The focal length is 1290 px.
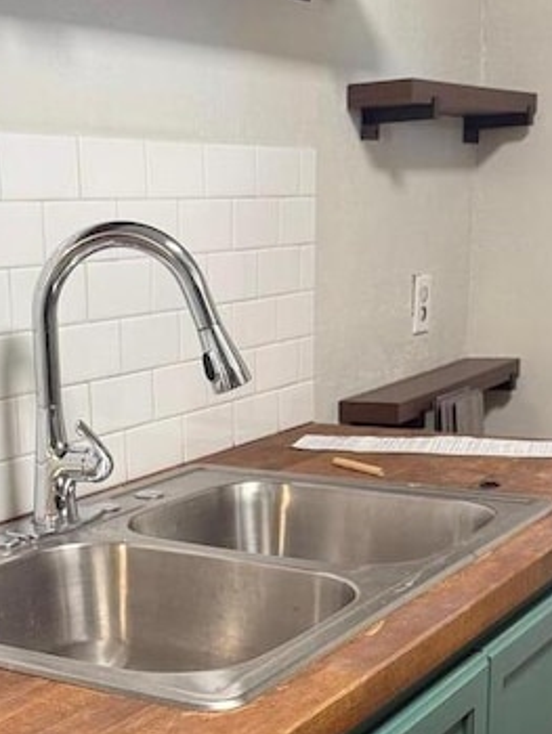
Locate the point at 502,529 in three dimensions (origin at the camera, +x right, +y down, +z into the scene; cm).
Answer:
(27, 20, 156)

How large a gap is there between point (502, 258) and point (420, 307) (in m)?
0.30

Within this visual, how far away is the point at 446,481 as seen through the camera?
73.6 inches

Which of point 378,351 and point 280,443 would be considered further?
point 378,351

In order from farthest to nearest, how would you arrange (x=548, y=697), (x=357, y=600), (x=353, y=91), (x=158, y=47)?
(x=353, y=91)
(x=158, y=47)
(x=548, y=697)
(x=357, y=600)

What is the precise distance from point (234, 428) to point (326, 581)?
30.7 inches

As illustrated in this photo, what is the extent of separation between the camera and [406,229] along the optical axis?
8.89ft

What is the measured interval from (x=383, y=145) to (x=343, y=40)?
0.79 ft

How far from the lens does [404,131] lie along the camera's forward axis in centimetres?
267

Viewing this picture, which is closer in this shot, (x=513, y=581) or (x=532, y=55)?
(x=513, y=581)

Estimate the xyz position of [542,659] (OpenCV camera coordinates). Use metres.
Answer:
(0.32, 0.36, 1.57)

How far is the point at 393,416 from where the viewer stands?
7.80ft

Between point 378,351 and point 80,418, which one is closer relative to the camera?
point 80,418

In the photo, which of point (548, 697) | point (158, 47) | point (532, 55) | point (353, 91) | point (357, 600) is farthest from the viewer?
point (532, 55)

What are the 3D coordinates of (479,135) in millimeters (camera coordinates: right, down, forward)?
(435, -491, 2975)

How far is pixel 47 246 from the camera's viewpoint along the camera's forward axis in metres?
1.72

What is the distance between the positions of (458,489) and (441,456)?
0.87 feet

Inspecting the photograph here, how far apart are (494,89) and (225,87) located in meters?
0.95

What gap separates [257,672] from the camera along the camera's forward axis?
1.07 meters

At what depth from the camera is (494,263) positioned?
3.01 metres

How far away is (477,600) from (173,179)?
2.98 ft

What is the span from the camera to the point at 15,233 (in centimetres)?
167

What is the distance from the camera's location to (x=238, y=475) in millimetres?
1902
